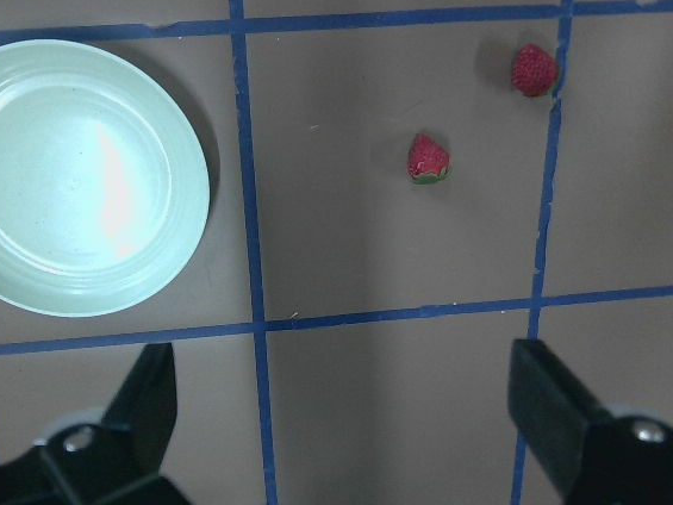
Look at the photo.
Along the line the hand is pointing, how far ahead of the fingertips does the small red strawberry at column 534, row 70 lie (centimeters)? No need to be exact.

26 cm

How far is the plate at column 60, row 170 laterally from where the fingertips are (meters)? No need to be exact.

left by 0.19 m

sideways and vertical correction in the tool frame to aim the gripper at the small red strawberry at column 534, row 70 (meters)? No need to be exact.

right by 0.15 m; up by 0.09 m

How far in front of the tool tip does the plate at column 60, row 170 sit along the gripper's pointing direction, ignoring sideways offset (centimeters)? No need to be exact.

25 cm

